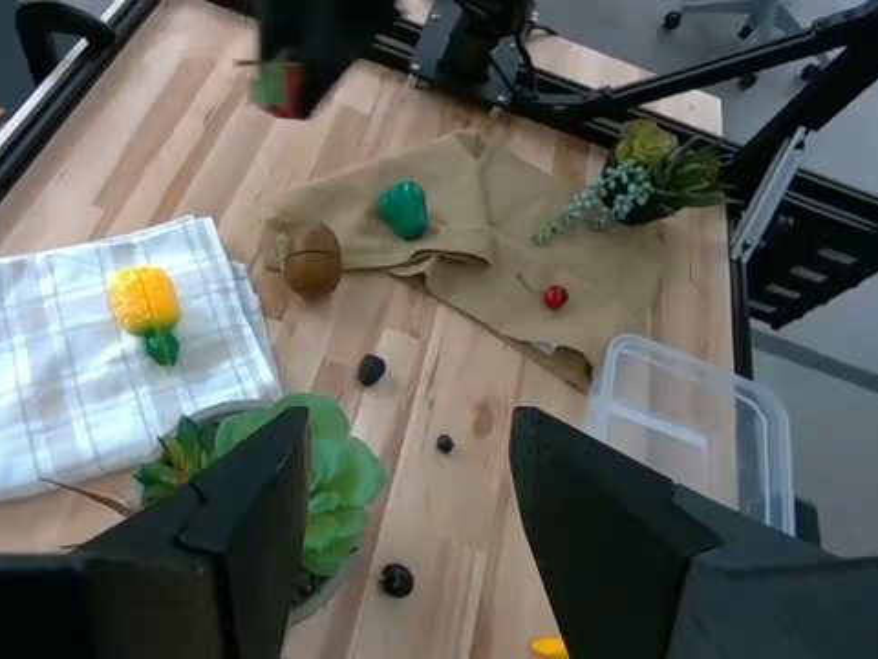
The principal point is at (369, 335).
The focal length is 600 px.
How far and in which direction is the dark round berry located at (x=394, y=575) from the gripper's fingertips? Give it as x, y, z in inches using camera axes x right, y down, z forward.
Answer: (0.4, 6.2, 12.9)
